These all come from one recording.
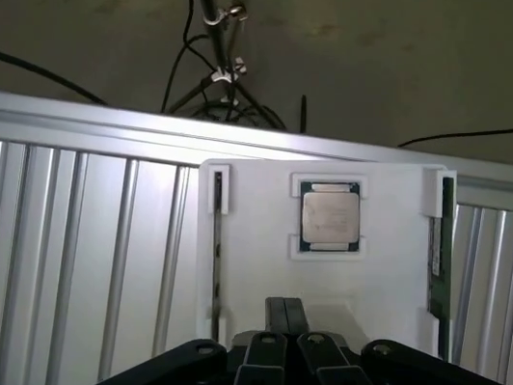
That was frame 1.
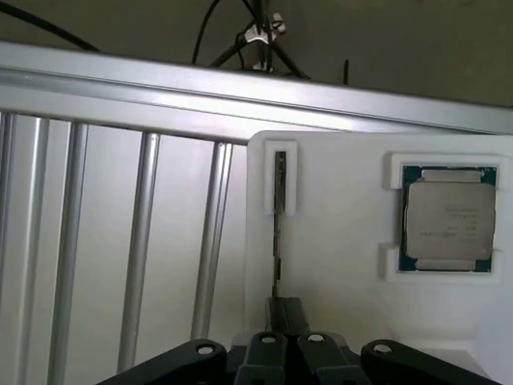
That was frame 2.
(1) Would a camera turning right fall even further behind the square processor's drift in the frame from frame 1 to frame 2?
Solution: No
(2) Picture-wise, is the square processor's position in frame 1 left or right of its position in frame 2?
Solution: Left
